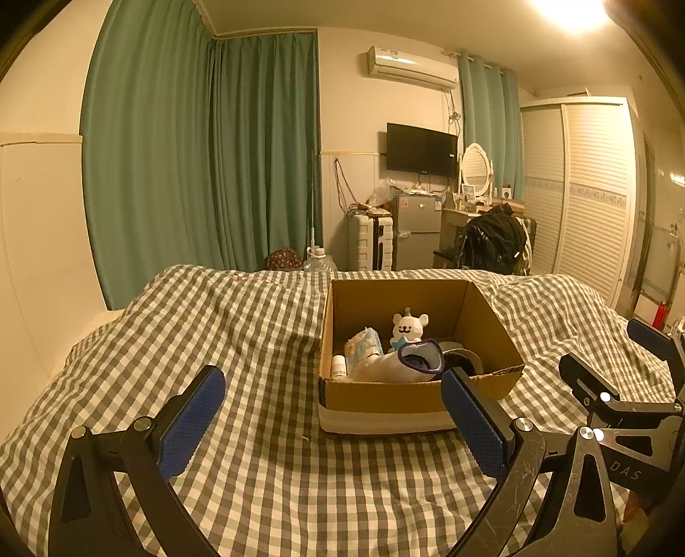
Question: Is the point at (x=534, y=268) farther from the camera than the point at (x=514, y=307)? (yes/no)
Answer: yes

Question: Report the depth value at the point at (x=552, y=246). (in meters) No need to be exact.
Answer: 2.0

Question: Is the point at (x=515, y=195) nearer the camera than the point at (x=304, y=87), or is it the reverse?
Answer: point at (x=304, y=87)

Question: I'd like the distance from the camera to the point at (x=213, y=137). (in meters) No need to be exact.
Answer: 1.8

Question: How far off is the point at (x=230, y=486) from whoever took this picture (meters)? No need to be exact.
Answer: 0.2

